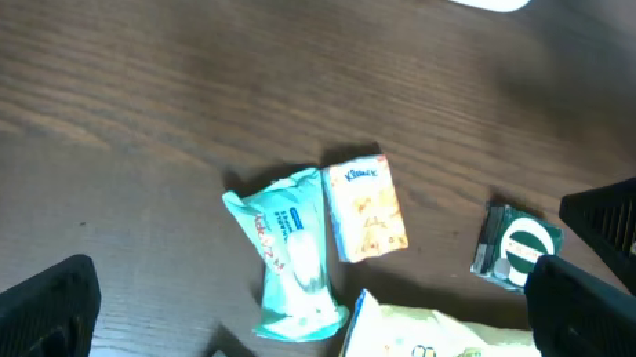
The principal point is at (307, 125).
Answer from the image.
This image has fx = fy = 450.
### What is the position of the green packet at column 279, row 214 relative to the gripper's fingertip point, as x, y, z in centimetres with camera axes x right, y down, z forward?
(-2.0, 2.9, 22.1)

